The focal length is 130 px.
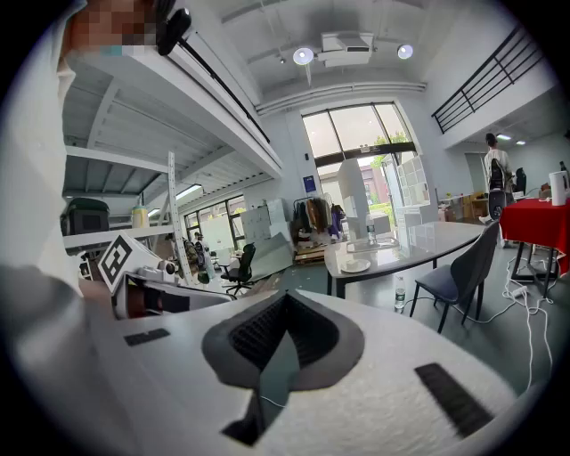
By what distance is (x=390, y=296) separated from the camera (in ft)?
3.821

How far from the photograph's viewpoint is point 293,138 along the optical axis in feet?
12.335

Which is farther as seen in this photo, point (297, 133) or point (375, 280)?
point (297, 133)

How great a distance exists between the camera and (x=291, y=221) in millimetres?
3580

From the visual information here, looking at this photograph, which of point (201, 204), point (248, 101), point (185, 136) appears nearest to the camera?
point (185, 136)

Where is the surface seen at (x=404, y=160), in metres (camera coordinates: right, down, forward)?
(3.770, -1.993, 3.201)

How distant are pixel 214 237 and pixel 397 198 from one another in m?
6.497

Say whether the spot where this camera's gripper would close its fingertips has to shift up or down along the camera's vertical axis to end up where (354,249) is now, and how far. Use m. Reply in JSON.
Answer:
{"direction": "down", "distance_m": 0.131}

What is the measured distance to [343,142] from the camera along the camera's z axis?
3667mm

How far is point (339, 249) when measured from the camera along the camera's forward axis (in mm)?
971

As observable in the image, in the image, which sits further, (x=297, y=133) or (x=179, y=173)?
(x=297, y=133)

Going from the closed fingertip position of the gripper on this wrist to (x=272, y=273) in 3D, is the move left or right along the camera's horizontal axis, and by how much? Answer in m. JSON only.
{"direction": "left", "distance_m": 0.344}

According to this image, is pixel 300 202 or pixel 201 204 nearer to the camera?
pixel 300 202

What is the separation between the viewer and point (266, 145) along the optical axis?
8.746 feet

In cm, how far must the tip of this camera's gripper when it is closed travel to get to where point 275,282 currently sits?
255.8

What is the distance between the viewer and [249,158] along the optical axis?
2401 millimetres

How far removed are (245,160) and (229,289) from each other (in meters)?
2.963

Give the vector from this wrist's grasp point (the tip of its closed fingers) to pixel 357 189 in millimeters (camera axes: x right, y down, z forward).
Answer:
(1277, -661, 2077)

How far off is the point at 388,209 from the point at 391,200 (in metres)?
0.321

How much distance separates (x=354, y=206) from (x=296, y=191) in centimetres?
192.1

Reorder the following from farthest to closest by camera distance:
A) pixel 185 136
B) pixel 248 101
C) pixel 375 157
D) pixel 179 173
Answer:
pixel 375 157
pixel 248 101
pixel 179 173
pixel 185 136

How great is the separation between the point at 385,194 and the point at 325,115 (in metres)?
3.339

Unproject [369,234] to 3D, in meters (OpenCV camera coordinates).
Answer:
(0.687, 0.094, 1.005)

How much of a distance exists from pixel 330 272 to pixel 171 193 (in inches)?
44.41

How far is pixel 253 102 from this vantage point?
3.302 meters

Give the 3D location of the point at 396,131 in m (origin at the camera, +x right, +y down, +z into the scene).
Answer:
(3.692, -3.075, 3.176)

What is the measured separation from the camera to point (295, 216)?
359.5 centimetres
